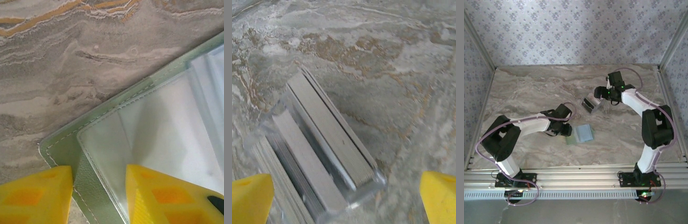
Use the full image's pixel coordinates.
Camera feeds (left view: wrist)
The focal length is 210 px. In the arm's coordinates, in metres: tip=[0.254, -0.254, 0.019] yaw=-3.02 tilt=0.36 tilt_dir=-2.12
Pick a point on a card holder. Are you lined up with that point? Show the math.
Card holder: at (155, 130)
Where the gripper would land: (95, 170)
Error right in the image: about 0.030 m
Error up in the image: about 0.017 m
Image right, in the arm's axes = (cos(yaw), sin(yaw)) = (cos(-3.02), sin(-3.02)) = (-0.993, -0.121)
Image up, in the arm's axes = (-sin(yaw), cos(yaw)) = (0.121, -0.993)
Move = error right * image right + error up * image up = 0.030 * (-0.993, -0.121) + 0.017 * (0.121, -0.993) = (-0.028, -0.021) m
Target = tip + move = (0.254, -0.254) + (-0.028, -0.021) = (0.226, -0.275) m
Distance to move = sqrt((-0.028)^2 + (-0.021)^2) = 0.035 m
Lined up (within 0.02 m)? 0.035 >= 0.02, so no
